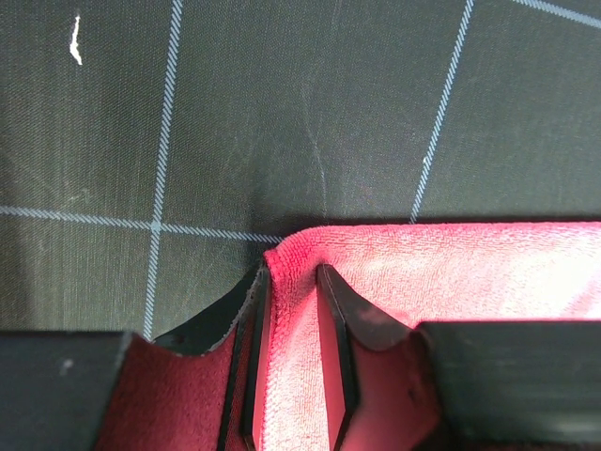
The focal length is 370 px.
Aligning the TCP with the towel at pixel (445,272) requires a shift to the right.
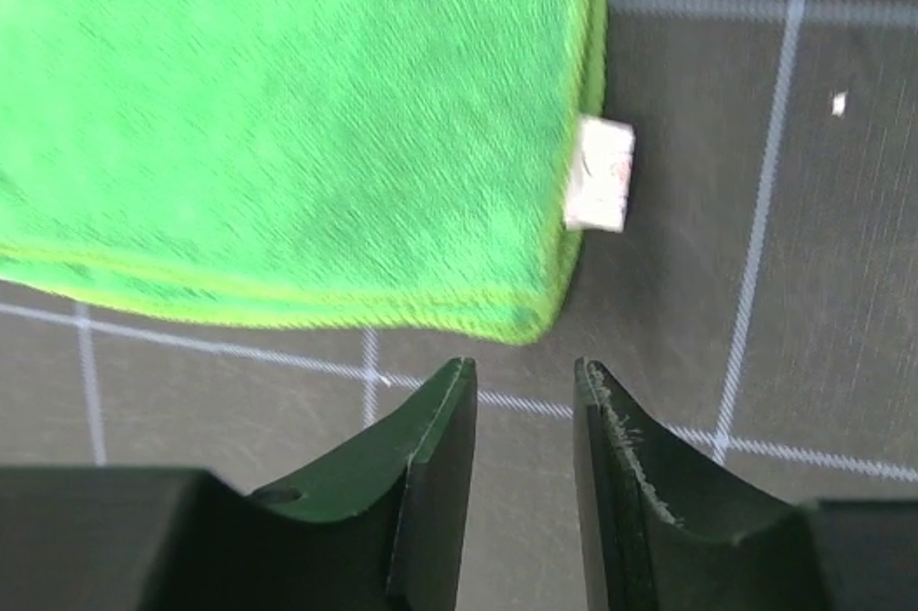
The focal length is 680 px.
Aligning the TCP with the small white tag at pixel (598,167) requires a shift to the right.
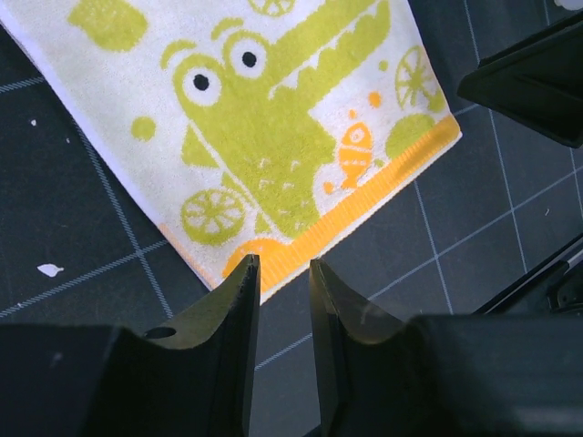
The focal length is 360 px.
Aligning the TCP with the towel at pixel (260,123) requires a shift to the left.
